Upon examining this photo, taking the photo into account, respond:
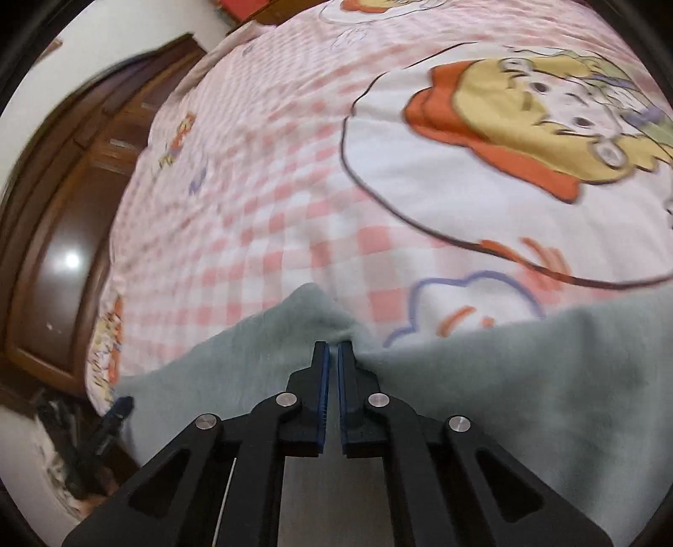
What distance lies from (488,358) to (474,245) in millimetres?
56

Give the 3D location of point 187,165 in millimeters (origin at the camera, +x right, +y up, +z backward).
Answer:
(-307, 239, -427)

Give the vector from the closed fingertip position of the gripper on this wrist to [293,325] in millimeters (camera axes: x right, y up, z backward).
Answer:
(-24, 14, -2)

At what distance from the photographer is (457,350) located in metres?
0.081

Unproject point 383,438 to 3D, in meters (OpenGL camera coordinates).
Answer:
(0.013, -0.044, -0.063)

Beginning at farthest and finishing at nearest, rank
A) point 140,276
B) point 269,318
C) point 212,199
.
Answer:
1. point 140,276
2. point 212,199
3. point 269,318

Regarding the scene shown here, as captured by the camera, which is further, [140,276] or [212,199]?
[140,276]

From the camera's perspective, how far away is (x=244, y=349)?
142 mm

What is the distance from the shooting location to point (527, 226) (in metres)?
0.097

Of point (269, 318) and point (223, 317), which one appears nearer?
point (269, 318)

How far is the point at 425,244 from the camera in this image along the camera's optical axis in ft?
0.396

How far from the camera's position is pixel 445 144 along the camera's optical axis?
0.141 m

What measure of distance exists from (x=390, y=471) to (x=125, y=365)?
399 millimetres

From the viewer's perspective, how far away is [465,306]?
3.91 inches

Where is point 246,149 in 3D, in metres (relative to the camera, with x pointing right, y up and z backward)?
(-0.120, 0.176, -0.294)

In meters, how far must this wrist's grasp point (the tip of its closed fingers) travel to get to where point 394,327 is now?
0.033

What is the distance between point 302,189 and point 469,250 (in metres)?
0.134

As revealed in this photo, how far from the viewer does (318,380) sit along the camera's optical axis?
0.292 ft

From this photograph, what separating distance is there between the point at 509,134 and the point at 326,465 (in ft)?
0.706

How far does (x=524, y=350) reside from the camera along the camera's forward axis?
6.8 cm

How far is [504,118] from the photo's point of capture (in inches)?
4.92

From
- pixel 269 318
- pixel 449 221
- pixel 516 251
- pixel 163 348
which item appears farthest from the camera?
pixel 163 348

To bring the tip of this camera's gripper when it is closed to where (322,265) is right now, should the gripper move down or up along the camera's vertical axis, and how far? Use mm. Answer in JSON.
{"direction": "up", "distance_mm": 46}

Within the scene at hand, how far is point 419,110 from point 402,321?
16.8cm

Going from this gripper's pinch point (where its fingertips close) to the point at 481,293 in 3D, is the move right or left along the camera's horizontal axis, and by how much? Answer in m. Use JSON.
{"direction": "right", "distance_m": 0.061}

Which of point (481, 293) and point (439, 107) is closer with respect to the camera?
point (481, 293)

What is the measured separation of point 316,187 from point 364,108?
4.01 inches
